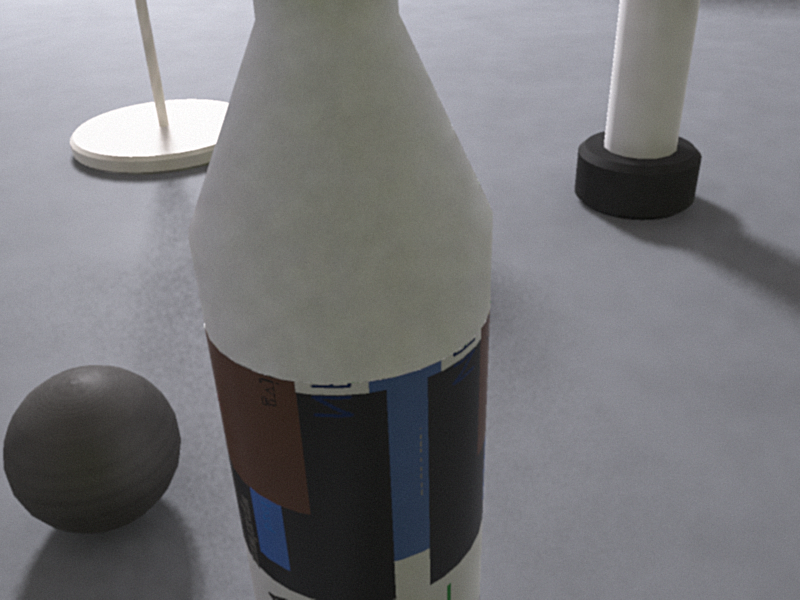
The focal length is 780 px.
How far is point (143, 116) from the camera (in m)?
0.634
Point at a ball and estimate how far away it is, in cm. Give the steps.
Pixel: (91, 449)
Edges: (92, 365), (92, 533)
Size in the image = 533 - 365 = 168 px
Real size ≈ 5.4 cm
Distance = focal length * real size / size in the image = 780 * 5.4 / 168 = 25.1 cm
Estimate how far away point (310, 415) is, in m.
0.150
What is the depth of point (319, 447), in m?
0.154
